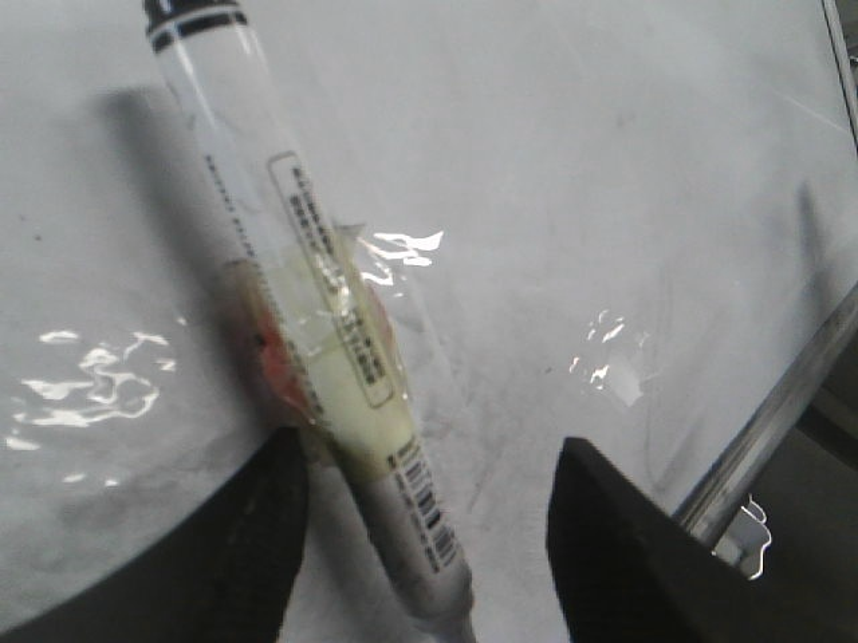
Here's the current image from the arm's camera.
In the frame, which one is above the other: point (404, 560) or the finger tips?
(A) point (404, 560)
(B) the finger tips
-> B
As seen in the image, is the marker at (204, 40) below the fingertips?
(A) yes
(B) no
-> B
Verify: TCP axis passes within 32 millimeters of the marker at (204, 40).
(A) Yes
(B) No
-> B
